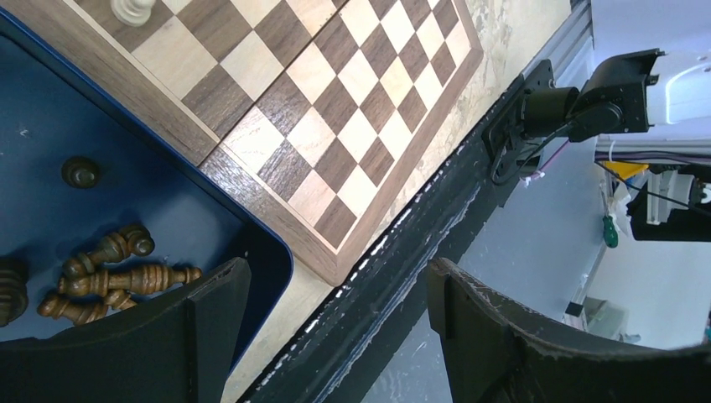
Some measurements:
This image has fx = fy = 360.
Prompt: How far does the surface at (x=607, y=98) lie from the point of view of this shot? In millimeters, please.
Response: 383

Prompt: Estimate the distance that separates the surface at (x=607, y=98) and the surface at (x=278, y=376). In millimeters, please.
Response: 425

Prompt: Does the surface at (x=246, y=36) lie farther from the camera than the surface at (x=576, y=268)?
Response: No

